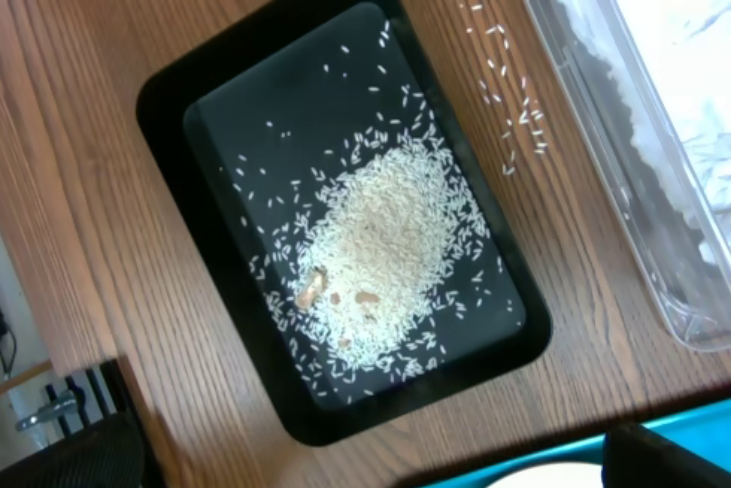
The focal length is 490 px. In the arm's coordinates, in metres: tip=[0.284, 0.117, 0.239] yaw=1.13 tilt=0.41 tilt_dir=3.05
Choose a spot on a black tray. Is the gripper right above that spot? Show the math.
Black tray: pixel (281, 91)
Going straight down, the gripper lands at: (424, 294)
Gap right in the picture ≈ -0.104 m
Gap up in the picture ≈ 0.141 m
Picture right, in the arm's axes = (cos(yaw), sin(yaw)) = (cos(1.13), sin(1.13)) = (0.427, 0.904)
Picture up, in the arm's axes = (-sin(yaw), cos(yaw)) = (-0.904, 0.427)
Move = gap right * picture right + gap up * picture up = -0.104 * (0.427, 0.904) + 0.141 * (-0.904, 0.427) = (-0.172, -0.034) m
New position = tip + move = (0.284, 0.117) + (-0.172, -0.034) = (0.112, 0.083) m
Distance to move = sqrt((-0.172)^2 + (-0.034)^2) = 0.175 m
Lined up (within 0.02 m)? 0.175 >= 0.02, so no
